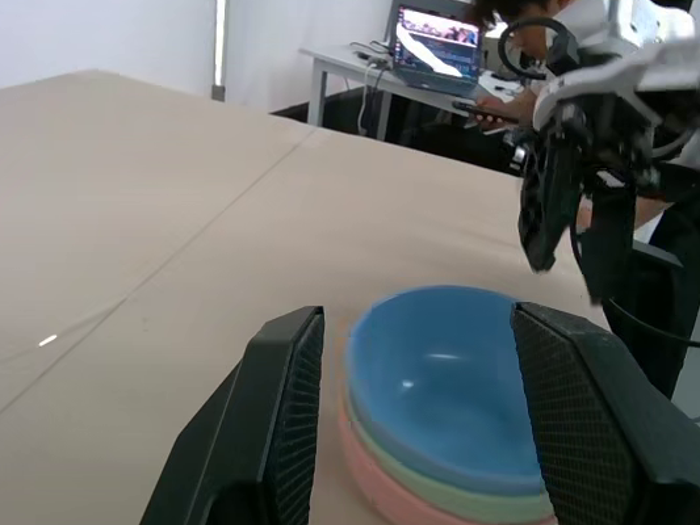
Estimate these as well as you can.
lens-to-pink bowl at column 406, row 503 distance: 23 centimetres.
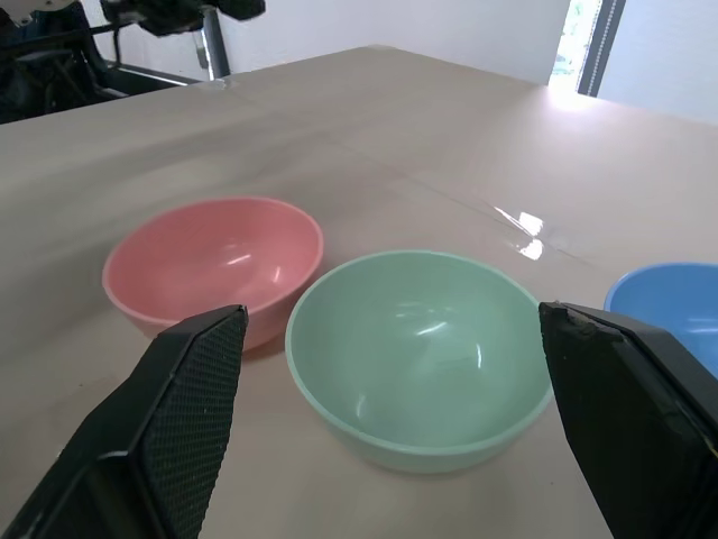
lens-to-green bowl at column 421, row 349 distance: 26 centimetres.
